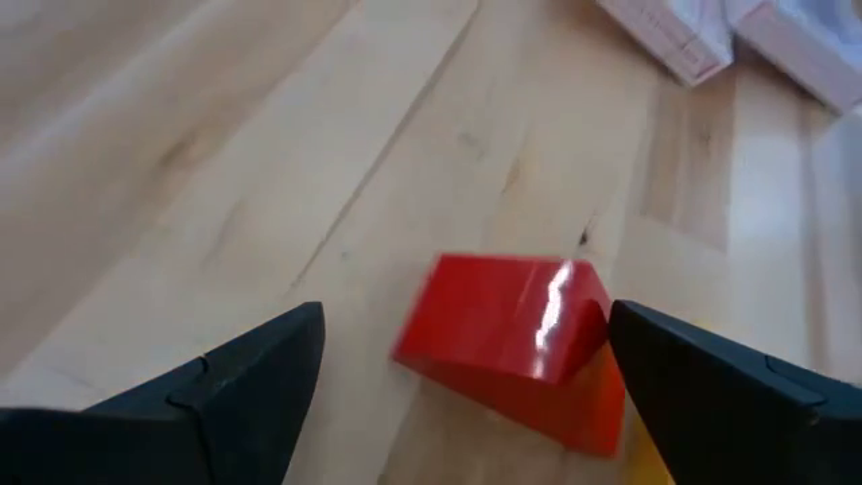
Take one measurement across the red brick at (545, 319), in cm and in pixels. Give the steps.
Real size ≈ 4.5 cm
Endpoints: (499, 412), (575, 261)
Size in pixels = √((575 − 499)² + (412 − 261)²) = 169 px
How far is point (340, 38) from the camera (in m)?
0.17
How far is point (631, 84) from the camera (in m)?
0.20
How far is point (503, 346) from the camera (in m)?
0.10
